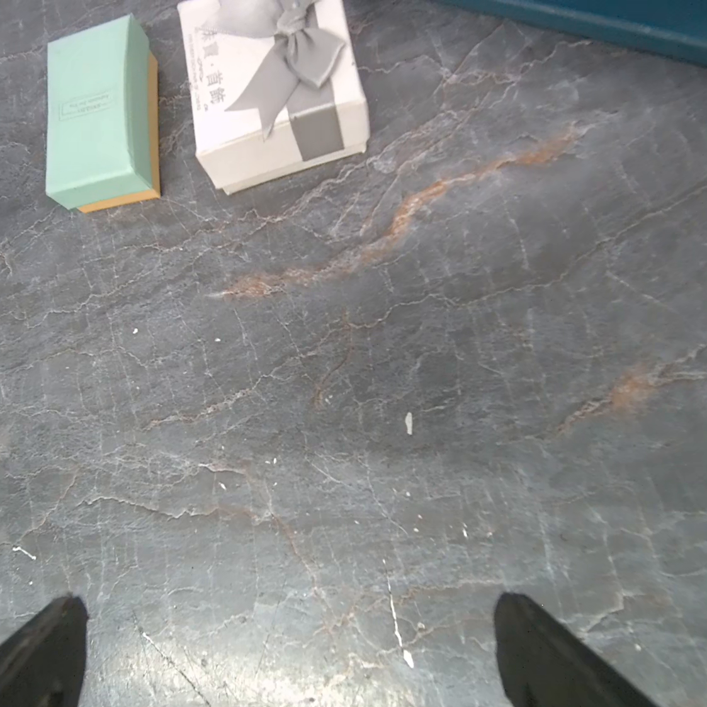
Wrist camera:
What side-to-side motion aligns the claw with the grey bow at [302, 58]?
right: 2 millimeters
What's the approach distance from the fingertips to the box at [101, 155]?
[A] 161 millimeters
[B] 90 millimeters
A
How far across, left or right, is the box at [101, 155] from the jaws?
[A] right: 94 millimeters
[B] left: 94 millimeters
B
